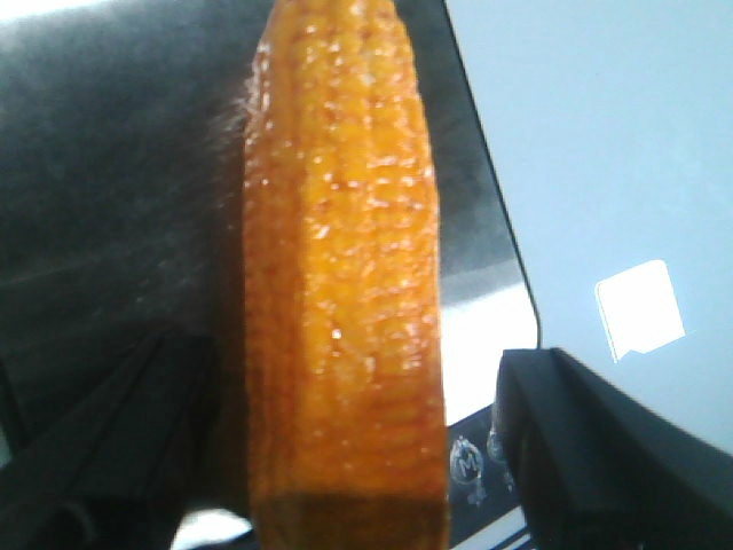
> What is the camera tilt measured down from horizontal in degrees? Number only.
66
